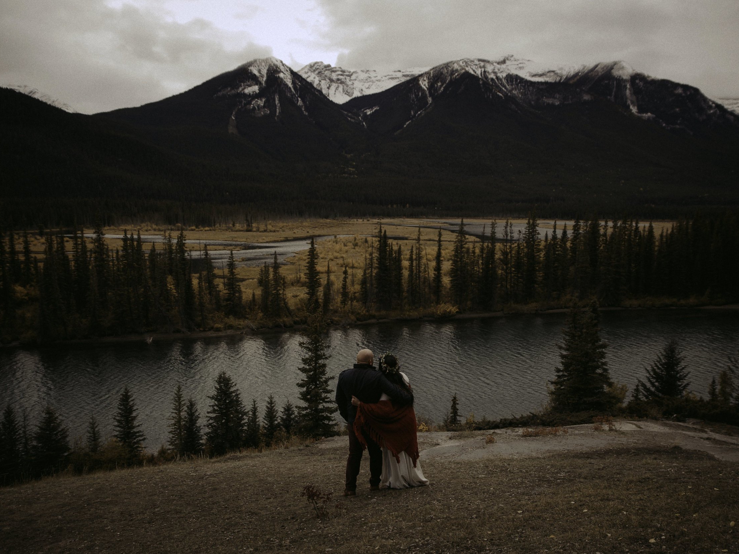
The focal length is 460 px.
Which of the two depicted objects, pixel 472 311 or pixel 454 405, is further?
pixel 472 311

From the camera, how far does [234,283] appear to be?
56.8m

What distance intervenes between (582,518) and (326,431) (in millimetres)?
16461

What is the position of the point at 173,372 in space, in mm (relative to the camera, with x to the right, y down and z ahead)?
(-17600, 8581, 41221)

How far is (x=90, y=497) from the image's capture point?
10.4 metres

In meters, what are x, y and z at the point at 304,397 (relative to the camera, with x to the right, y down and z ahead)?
(-3.41, 6.36, 24.18)

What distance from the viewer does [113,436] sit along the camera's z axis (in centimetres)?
2399

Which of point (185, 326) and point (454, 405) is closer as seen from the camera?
point (454, 405)

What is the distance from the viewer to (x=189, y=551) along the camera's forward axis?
23.5 ft

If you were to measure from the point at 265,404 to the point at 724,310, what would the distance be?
64.3 meters

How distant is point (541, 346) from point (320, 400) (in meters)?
31.5

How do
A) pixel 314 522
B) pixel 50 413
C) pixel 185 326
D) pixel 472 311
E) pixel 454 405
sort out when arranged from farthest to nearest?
pixel 472 311, pixel 185 326, pixel 454 405, pixel 50 413, pixel 314 522

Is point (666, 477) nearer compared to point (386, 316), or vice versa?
point (666, 477)

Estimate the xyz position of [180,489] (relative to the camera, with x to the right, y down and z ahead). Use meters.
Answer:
(-4.44, 5.00, 10.79)

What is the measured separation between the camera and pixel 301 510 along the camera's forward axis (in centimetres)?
840

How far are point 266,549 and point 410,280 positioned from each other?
187 feet

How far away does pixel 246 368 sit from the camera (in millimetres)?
41852

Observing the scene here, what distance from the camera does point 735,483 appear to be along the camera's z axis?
8137 millimetres

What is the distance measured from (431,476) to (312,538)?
13.0 ft

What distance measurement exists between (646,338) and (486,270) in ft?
70.9

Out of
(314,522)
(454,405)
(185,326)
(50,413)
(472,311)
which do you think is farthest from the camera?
(472,311)

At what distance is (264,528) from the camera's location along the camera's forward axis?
7.83 metres

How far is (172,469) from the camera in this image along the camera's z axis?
13.3 metres
